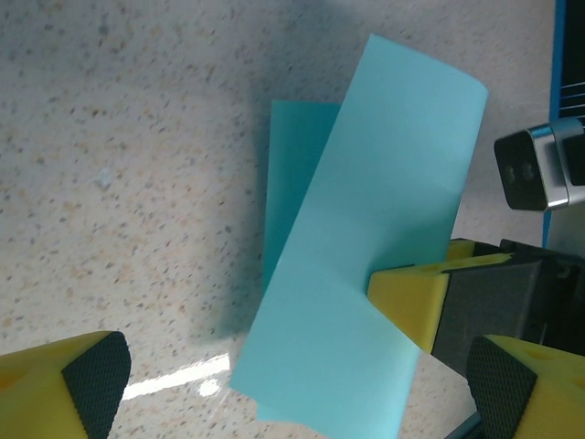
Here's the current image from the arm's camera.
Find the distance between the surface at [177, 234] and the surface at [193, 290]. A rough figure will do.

3 cm.

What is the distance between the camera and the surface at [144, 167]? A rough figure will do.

18 cm.

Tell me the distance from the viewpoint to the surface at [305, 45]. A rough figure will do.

24 cm.

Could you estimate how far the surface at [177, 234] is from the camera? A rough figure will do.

20 cm.

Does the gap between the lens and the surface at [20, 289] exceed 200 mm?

No.

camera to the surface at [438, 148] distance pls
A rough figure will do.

18 cm.

